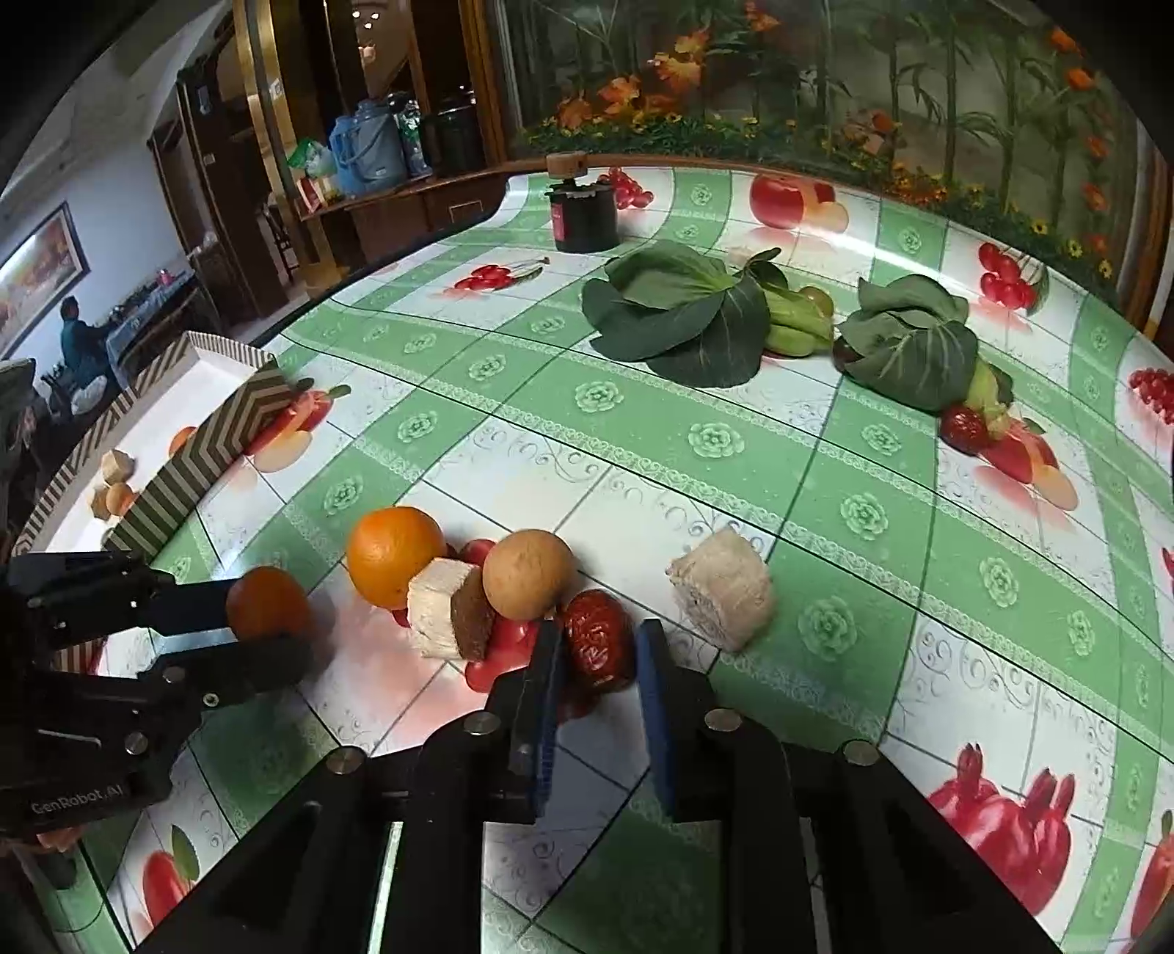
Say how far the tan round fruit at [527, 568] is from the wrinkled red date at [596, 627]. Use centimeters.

It's about 2.4 centimeters.

